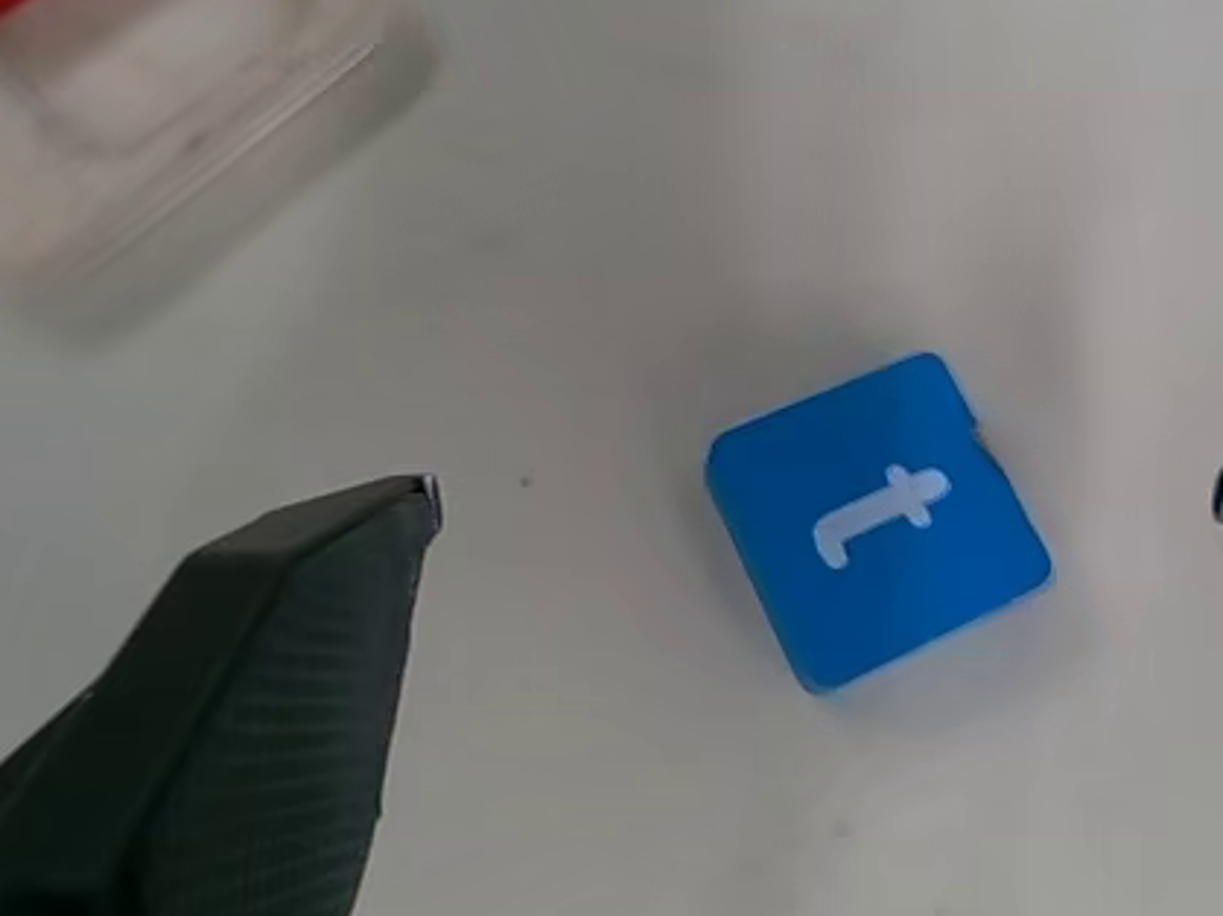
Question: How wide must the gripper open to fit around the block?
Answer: The block: about 3.5 centimeters.

